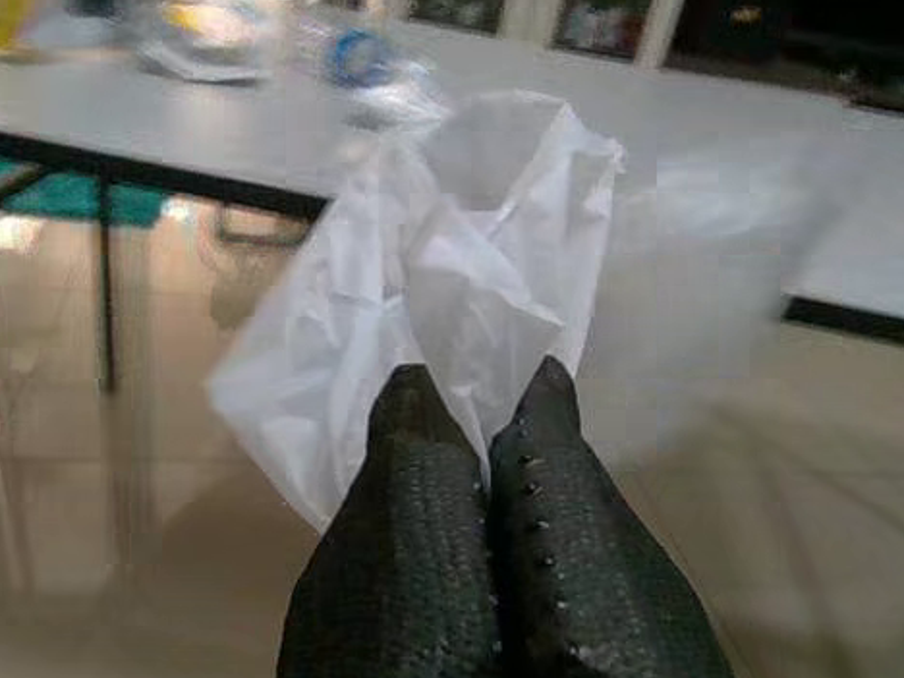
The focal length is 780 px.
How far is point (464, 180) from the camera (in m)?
0.14
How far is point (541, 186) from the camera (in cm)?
12.0
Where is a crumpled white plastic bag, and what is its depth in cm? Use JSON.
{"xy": [449, 271], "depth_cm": 9.9}
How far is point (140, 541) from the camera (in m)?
1.04
